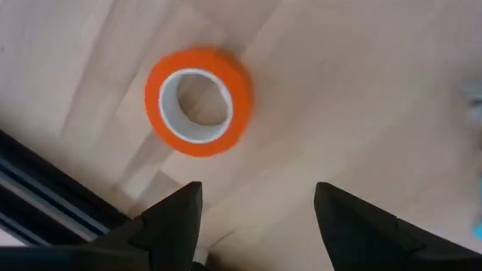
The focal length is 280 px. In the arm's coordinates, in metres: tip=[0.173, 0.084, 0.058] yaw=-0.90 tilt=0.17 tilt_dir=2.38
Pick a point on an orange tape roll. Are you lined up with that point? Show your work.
Orange tape roll: pixel (200, 101)
Where the gripper would land: (267, 134)
Gap right in the picture: about -0.044 m
Gap up in the picture: about 0.021 m
Picture right, in the arm's axes = (cos(yaw), sin(yaw)) = (cos(-0.90), sin(-0.90)) = (0.622, -0.783)
Picture up, in the arm's axes = (-sin(yaw), cos(yaw)) = (0.783, 0.622)
Move = gap right * picture right + gap up * picture up = -0.044 * (0.622, -0.783) + 0.021 * (0.783, 0.622) = (-0.011, 0.048) m
Target = tip + move = (0.173, 0.084) + (-0.011, 0.048) = (0.162, 0.132) m
Length of the move = sqrt((-0.011)^2 + 0.048^2) = 0.049 m
Lined up (within 0.02 m)? 0.049 >= 0.02, so no
